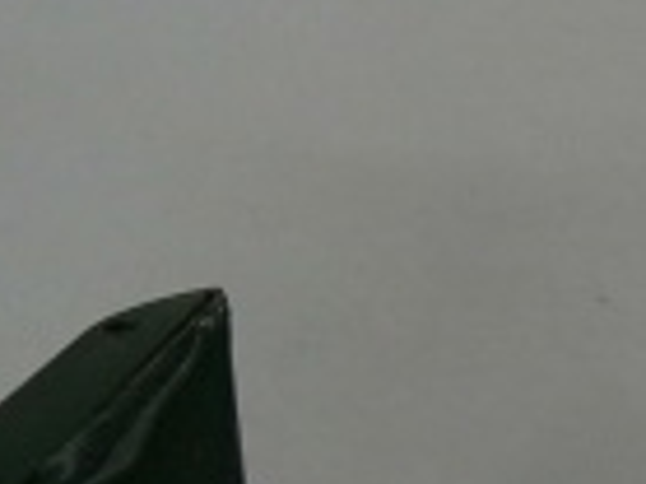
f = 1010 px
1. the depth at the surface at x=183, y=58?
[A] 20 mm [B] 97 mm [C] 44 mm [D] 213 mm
D
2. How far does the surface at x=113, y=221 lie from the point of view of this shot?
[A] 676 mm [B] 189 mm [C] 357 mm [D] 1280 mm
B
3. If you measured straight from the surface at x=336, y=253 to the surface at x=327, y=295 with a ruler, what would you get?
9 mm
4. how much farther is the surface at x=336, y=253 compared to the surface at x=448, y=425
24 mm
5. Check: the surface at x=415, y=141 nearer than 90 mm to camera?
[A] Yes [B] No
B
